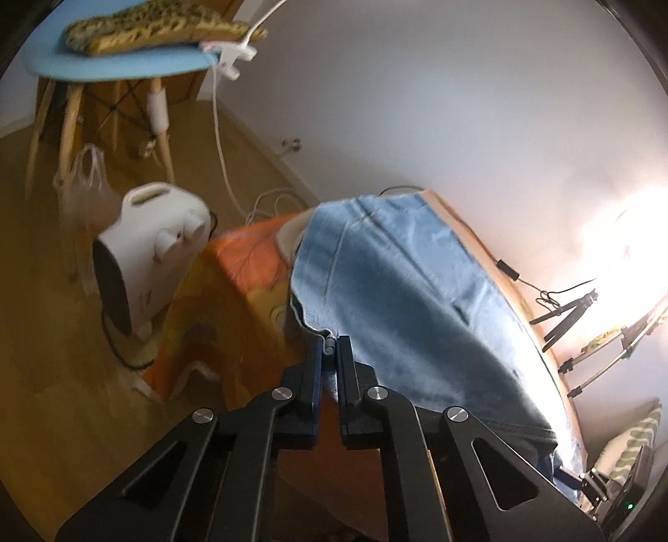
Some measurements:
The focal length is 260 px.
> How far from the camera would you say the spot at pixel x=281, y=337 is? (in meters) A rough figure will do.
0.16 m
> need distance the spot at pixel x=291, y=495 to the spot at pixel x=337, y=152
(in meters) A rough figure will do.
0.96 m
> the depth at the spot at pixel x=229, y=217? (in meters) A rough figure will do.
0.70 m
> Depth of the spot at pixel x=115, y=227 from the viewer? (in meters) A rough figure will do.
0.24 m
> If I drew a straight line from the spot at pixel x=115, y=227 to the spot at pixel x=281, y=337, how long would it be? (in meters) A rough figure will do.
0.27 m
